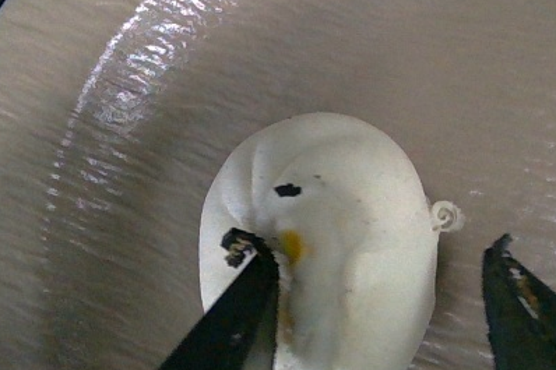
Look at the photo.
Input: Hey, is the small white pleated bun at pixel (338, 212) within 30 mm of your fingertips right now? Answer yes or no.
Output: yes
